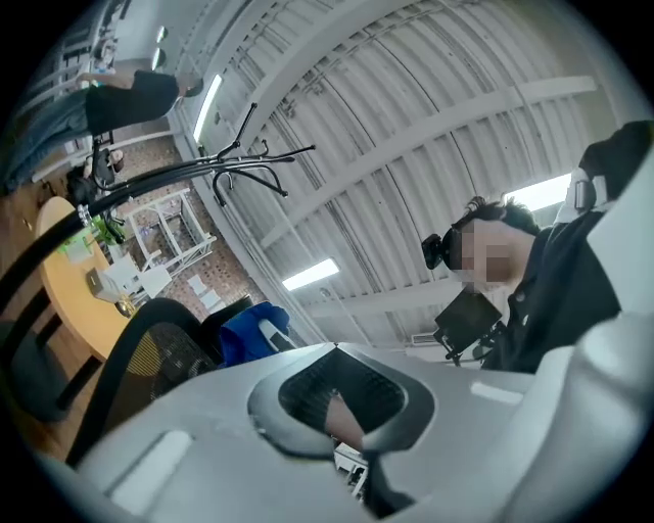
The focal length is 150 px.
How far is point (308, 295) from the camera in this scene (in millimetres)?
3142

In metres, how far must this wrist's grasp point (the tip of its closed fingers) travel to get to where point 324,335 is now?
3.416

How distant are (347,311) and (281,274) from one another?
5.185ft

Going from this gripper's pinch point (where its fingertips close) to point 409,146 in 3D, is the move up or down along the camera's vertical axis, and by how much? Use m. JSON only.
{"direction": "up", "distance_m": 1.141}

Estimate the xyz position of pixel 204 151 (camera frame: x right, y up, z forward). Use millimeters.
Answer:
(-2733, 2458, 2337)

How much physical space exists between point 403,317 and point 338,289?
3.924 feet

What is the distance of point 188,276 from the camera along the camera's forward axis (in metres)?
1.991

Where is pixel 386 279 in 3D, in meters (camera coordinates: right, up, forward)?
(0.817, -0.219, 2.163)

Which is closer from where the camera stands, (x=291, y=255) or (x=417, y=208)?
(x=417, y=208)

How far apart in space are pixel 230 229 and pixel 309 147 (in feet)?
9.421

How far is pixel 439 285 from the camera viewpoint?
5.666 ft

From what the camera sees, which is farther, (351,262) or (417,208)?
(351,262)

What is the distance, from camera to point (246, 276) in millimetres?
2752

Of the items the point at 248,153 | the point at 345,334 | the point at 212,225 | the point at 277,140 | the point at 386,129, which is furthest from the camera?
the point at 345,334

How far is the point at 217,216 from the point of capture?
100.28 inches

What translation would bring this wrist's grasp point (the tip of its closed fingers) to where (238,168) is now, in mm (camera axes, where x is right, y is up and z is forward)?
(-328, 389, 328)

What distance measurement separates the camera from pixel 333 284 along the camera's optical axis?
8.826ft

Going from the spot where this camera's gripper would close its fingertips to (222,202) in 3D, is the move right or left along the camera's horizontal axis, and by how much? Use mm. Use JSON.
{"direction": "left", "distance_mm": 389}

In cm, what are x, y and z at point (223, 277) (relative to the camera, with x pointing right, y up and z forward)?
(-191.6, -23.1, 242.3)

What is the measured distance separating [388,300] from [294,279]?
1400 mm

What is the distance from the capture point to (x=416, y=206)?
1.499 meters

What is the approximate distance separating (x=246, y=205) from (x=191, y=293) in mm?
1903

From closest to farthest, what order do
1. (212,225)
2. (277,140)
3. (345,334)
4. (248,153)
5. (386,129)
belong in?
1. (386,129)
2. (277,140)
3. (248,153)
4. (212,225)
5. (345,334)

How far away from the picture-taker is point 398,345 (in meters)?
2.637

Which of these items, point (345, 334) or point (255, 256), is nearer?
point (255, 256)

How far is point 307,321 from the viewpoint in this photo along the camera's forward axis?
3.009 meters

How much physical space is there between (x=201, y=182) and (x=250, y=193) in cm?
123.6
